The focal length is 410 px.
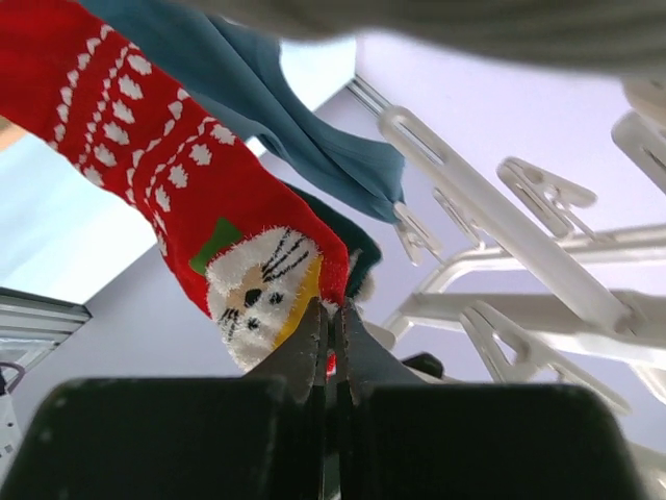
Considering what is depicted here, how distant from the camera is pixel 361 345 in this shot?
94 millimetres

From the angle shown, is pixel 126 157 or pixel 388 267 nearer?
pixel 126 157

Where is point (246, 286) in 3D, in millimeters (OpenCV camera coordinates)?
(-33, 15, 158)

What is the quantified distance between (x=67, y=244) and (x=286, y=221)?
57.0 centimetres

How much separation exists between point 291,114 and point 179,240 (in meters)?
0.186

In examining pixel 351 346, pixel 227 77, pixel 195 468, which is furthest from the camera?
pixel 227 77

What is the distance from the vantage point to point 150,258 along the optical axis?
80.5cm

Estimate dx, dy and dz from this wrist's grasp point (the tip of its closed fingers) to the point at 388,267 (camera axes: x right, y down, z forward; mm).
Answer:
(114, 21, 633)

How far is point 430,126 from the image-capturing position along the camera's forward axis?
30.79 inches

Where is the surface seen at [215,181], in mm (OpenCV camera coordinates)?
(-48, -27, 171)

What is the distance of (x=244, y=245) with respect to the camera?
0.162 meters

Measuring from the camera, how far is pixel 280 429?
0.037 m

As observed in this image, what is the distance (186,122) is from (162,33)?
0.185m

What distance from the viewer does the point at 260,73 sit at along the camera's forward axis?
319mm

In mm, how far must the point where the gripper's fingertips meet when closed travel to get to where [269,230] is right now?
35

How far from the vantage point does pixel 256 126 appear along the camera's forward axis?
11.82 inches

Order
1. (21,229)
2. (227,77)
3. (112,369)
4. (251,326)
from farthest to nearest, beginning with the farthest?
(112,369) > (21,229) > (227,77) > (251,326)

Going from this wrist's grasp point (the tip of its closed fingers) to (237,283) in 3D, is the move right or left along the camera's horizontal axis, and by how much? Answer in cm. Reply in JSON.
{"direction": "left", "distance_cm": 3.5}

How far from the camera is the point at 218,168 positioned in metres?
0.171

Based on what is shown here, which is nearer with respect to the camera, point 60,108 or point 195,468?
point 195,468

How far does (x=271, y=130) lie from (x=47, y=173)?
0.339 m

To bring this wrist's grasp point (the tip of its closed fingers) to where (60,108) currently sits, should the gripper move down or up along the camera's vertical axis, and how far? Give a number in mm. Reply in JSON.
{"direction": "up", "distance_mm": 83}

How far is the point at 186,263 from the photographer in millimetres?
170

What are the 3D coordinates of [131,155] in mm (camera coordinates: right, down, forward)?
(-91, -42, 186)

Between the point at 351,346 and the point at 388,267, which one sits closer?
the point at 351,346

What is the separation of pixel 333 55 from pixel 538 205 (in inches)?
24.27

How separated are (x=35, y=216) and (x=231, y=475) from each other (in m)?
0.615
